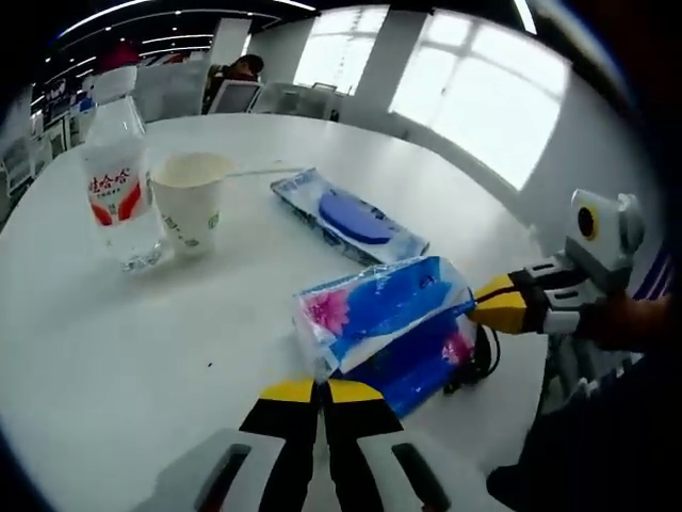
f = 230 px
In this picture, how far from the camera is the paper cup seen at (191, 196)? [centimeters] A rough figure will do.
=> 14 cm.
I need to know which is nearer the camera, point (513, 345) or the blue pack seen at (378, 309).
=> The blue pack seen at (378, 309).
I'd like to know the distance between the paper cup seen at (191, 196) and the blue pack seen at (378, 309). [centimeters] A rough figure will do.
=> 16 cm.
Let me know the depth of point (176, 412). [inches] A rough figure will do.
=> 4 in.
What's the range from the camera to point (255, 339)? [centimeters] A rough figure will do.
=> 16 cm.
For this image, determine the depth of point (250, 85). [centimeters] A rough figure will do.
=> 124 cm.
